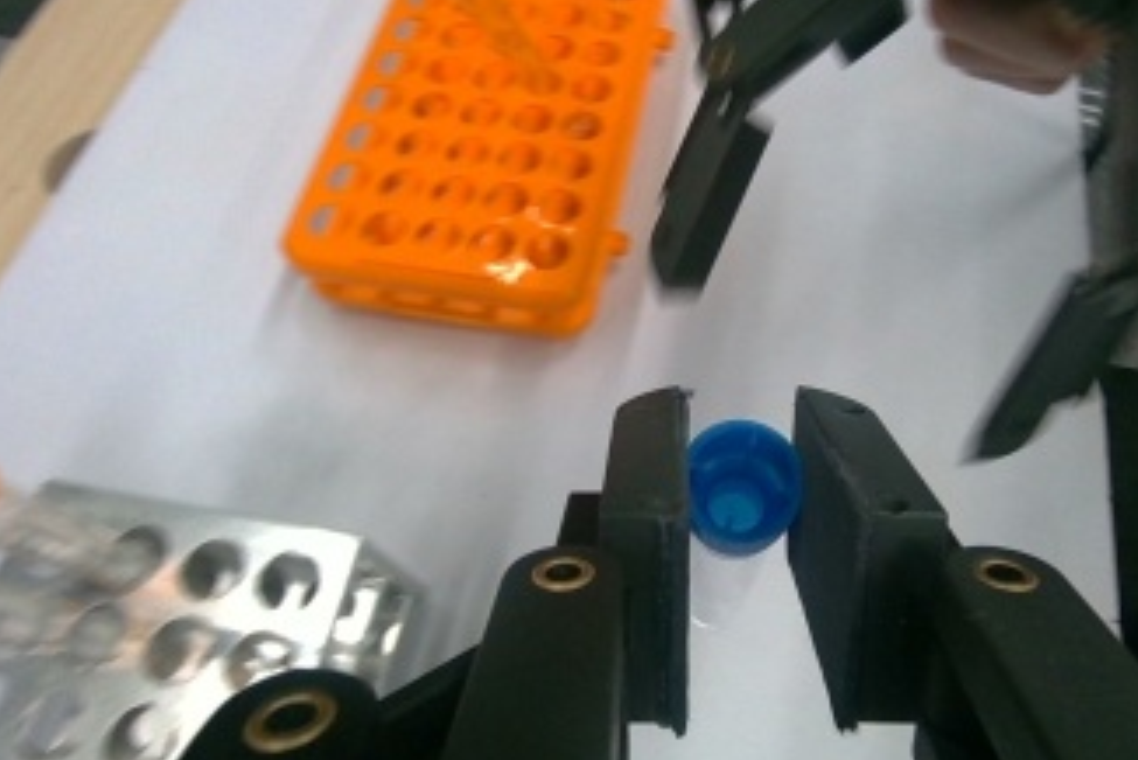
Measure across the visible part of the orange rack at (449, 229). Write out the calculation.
Real span ~ 12.7 cm
Opposite edges: (341, 108), (625, 170)
Span in the image = sqrt((625 - 341)**2 + (170 - 108)**2) = 291 px
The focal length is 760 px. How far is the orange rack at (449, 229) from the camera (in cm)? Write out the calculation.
Depth = focal length * real span / span in the image = 760 * 12.7 / 291 = 33.2 cm
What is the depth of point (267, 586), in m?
0.220
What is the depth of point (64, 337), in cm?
33.2
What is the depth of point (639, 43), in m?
0.354
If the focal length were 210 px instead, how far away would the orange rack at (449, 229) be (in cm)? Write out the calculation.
Depth = focal length * real span / span in the image = 210 * 12.7 / 291 = 9.2 cm
